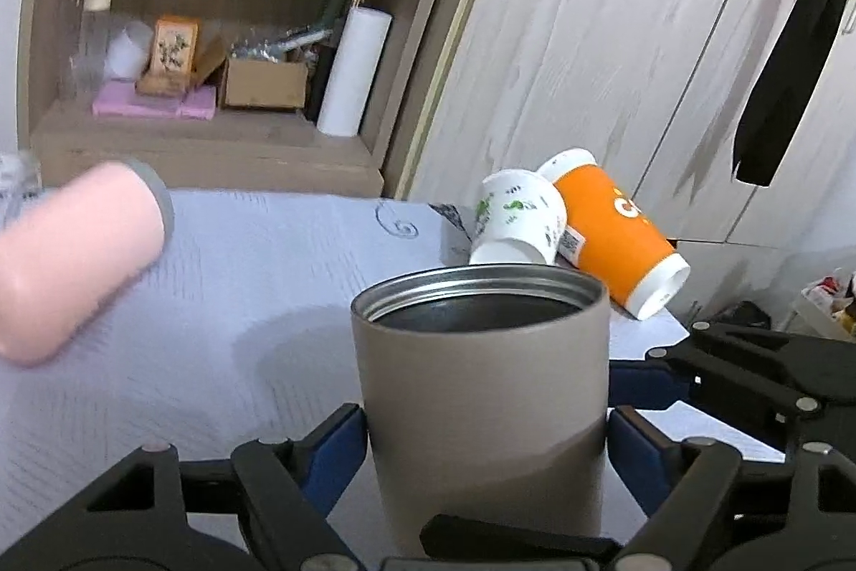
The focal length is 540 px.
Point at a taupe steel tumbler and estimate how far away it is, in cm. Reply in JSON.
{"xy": [482, 391], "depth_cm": 11.3}
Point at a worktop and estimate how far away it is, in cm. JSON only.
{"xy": [117, 419], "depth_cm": 18.2}
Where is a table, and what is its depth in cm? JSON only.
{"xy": [224, 304], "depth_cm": 26.2}
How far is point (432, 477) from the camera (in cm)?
12.2
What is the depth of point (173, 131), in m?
0.566
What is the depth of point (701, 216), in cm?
98.1
